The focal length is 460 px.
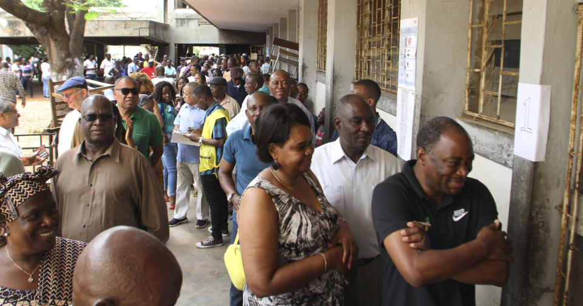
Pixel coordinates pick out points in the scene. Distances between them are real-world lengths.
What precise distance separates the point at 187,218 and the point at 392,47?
147 inches

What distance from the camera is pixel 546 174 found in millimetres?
2463

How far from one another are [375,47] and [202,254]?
3.64 metres

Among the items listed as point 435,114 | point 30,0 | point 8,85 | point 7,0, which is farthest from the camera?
point 30,0

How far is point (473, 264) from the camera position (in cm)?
193

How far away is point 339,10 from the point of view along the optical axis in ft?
24.3

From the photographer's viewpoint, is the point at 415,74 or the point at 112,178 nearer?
the point at 112,178

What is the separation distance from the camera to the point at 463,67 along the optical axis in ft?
12.7

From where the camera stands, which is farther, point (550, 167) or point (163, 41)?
point (163, 41)

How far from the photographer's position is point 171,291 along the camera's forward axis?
131cm

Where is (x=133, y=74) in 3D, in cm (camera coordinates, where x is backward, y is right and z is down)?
(-671, -231, -115)

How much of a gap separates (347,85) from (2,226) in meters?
6.14

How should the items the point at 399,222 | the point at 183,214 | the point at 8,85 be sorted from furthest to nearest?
the point at 8,85
the point at 183,214
the point at 399,222

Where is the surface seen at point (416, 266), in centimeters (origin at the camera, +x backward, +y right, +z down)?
(-189, 52, 47)

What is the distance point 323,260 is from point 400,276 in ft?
1.16

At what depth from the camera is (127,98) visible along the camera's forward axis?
457 cm

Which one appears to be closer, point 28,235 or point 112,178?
point 28,235

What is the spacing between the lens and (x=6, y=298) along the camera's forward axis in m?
2.00

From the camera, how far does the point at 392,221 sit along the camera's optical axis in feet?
6.61

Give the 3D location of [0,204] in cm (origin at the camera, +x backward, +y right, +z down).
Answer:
(-204, -130, 23)

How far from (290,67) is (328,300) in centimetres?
1195

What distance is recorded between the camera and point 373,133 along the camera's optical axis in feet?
9.40

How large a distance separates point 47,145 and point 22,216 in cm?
1112
